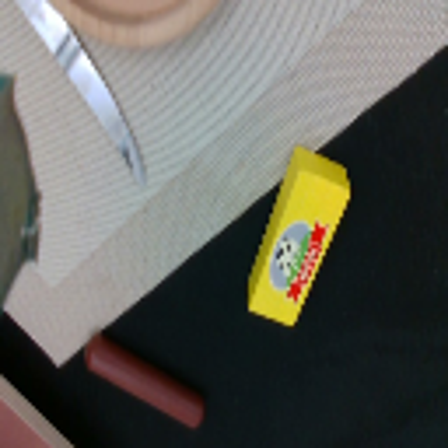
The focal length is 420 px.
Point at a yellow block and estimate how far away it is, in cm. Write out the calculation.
Pixel: (313, 197)
Opposite edges: (270, 227), (326, 248)
Size in pixels = √((326 - 270)² + (248 - 227)²) = 60 px
Actual size ≈ 3.7 cm
Distance = focal length · actual size / size in pixels = 420 · 3.7 / 60 = 25.9 cm
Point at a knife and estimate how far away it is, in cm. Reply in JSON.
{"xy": [50, 22], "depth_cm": 23.4}
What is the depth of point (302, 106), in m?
0.25
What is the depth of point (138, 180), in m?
0.27
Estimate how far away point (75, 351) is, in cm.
34.2
